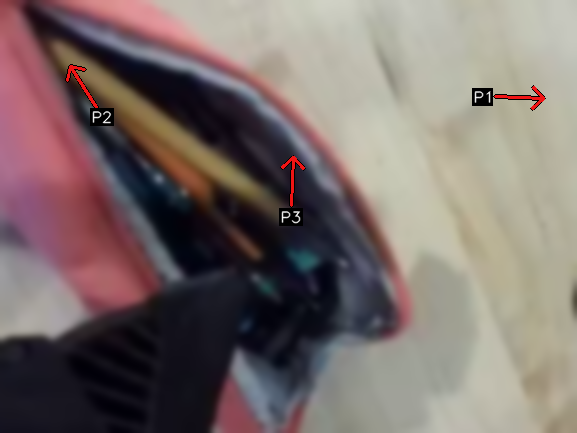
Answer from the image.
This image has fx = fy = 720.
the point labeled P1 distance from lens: 37.6 cm
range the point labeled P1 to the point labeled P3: 18.6 cm
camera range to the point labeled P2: 28.5 cm
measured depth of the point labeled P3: 25.6 cm
